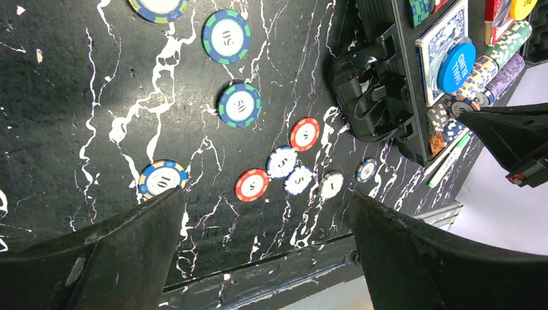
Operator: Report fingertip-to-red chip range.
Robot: 15.2 centimetres
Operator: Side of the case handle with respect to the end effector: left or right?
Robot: right
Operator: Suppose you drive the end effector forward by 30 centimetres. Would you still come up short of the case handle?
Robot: no
